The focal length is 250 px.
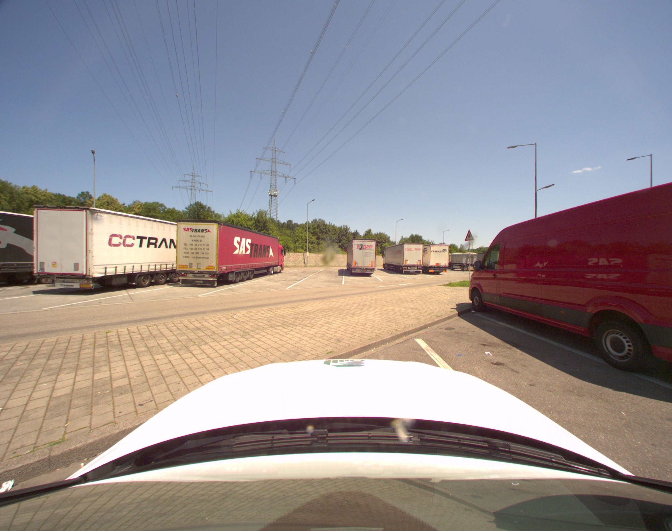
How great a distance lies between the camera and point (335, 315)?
271 inches

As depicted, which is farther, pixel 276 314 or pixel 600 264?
pixel 276 314

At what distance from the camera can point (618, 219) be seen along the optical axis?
3.67 metres

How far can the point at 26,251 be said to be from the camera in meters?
14.0

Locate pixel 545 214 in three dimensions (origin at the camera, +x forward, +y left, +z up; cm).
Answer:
(524, -427, 102)

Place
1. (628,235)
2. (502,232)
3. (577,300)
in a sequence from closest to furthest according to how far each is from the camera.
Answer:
(628,235) → (577,300) → (502,232)

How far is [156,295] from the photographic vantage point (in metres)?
12.2

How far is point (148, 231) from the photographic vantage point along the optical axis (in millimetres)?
14716

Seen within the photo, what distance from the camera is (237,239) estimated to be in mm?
17736

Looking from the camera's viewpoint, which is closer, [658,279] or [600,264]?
[658,279]

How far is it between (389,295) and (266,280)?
42.9 ft

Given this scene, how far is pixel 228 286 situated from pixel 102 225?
6643 millimetres

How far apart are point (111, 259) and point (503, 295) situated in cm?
1672

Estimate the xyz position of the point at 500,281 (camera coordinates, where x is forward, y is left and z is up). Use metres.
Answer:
(6.64, -4.22, -0.45)

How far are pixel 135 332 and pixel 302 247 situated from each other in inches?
1846

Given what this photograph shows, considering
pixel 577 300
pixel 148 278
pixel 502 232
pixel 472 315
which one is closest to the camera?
pixel 577 300

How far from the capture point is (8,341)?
15.9ft

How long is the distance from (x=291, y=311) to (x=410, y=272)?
26985 mm

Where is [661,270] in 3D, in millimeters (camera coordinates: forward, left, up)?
(3102, -3958, -78)

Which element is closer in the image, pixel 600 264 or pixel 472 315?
pixel 600 264

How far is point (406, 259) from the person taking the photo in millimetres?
31836

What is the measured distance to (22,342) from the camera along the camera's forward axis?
14.1 feet

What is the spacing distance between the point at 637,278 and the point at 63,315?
43.8 ft
